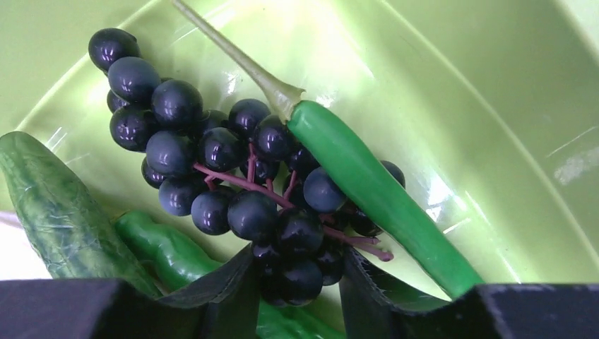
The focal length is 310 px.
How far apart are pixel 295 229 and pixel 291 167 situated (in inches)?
0.99

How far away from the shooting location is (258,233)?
10.9 cm

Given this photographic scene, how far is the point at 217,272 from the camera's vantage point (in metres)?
0.096

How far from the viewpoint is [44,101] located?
0.468 ft

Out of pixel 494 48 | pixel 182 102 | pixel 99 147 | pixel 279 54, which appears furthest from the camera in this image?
pixel 99 147

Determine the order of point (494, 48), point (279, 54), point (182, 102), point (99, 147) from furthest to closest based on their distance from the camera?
point (99, 147), point (279, 54), point (182, 102), point (494, 48)

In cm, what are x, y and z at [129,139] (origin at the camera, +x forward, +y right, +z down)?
(11.7, -6.7, -1.3)

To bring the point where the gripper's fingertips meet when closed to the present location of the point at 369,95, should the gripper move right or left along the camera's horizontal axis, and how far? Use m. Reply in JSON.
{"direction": "right", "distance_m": 0.031}

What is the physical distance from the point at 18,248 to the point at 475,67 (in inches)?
7.88

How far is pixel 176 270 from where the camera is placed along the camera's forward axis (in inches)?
5.42

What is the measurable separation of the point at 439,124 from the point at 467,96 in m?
0.025

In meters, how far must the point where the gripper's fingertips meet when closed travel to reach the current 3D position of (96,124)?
0.122

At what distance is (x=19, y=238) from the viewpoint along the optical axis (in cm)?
13.9

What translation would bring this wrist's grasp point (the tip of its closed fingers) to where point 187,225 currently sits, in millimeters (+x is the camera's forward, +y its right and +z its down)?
(6, -56, -10)

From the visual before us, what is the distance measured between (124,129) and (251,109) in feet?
0.159

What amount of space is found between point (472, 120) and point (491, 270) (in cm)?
7.4

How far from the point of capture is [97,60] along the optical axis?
121 mm

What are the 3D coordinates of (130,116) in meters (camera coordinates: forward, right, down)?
(0.116, -0.067, -0.022)

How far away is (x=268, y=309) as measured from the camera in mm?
130

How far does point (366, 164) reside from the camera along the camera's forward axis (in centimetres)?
9.9

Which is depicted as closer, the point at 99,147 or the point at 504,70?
the point at 504,70

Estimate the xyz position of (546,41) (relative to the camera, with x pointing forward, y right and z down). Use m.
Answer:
(0.067, 0.054, -0.029)

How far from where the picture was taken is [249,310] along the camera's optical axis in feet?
0.314

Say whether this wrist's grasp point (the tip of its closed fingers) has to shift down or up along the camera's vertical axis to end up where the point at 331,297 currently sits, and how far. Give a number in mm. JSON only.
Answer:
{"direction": "down", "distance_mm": 24}

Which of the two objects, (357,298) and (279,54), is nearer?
(357,298)

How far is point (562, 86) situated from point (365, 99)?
0.074 m

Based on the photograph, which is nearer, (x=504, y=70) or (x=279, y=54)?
(x=504, y=70)
